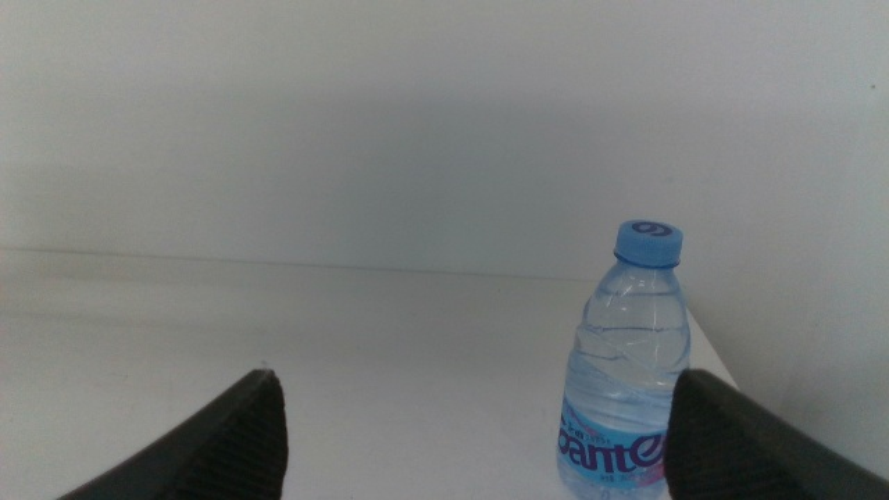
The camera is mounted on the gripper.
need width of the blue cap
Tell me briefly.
Something like 29 mm.
